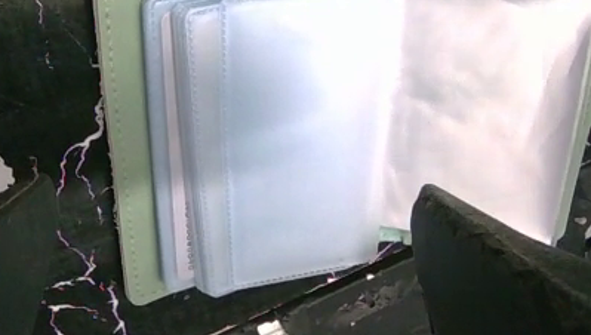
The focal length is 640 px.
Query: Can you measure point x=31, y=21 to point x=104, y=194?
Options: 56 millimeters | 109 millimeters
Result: 56 millimeters
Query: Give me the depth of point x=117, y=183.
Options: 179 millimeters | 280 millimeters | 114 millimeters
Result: 179 millimeters
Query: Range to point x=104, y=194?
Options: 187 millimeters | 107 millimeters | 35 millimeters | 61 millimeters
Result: 187 millimeters
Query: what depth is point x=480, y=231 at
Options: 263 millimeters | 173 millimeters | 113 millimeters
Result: 113 millimeters
